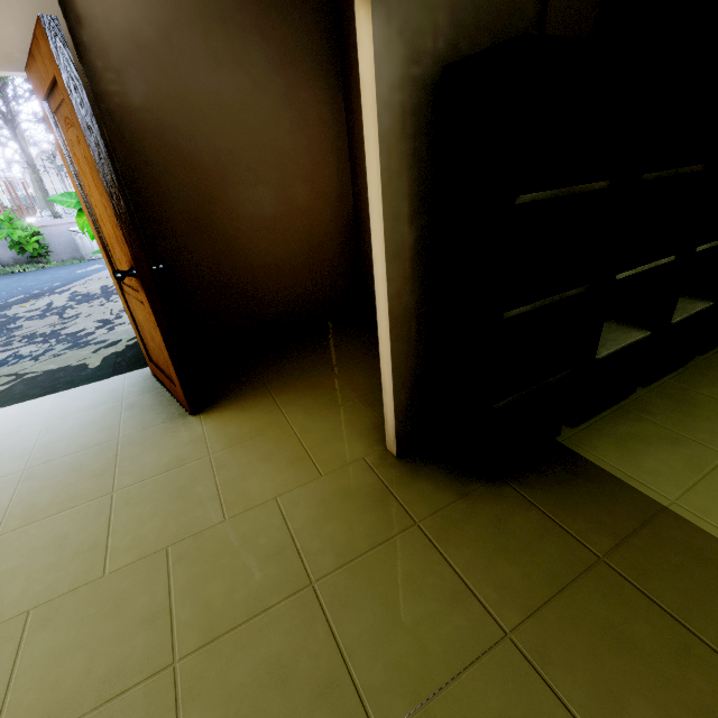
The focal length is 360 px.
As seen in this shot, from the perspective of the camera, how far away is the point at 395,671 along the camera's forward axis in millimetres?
1134

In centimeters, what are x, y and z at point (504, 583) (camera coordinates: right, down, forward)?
(54, 84, 133)

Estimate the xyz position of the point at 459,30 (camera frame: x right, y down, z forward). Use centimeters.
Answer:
(35, -115, 126)

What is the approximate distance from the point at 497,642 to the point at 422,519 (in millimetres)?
506

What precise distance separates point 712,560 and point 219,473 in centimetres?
219

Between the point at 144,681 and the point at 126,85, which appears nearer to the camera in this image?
the point at 144,681

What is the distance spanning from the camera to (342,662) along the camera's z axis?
117 cm

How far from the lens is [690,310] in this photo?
2201mm

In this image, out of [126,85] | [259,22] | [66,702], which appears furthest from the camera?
[259,22]

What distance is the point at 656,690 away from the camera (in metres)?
1.04

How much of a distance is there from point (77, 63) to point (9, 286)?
934 cm

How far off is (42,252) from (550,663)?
1467cm

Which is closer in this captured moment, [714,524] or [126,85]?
[714,524]

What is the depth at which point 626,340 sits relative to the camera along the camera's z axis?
194 cm

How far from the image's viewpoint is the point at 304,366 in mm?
2986

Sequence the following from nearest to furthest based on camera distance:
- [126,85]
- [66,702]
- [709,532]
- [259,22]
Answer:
1. [66,702]
2. [709,532]
3. [126,85]
4. [259,22]

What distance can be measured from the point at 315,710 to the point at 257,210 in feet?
10.4

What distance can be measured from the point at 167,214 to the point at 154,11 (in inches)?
49.0

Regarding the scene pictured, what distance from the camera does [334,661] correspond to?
1.17 meters

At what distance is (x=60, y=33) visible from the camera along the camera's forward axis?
5.15 ft

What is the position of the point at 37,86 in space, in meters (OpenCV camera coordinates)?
(-1.84, -1.56, 2.06)

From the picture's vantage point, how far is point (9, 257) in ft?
35.5

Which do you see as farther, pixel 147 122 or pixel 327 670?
pixel 147 122
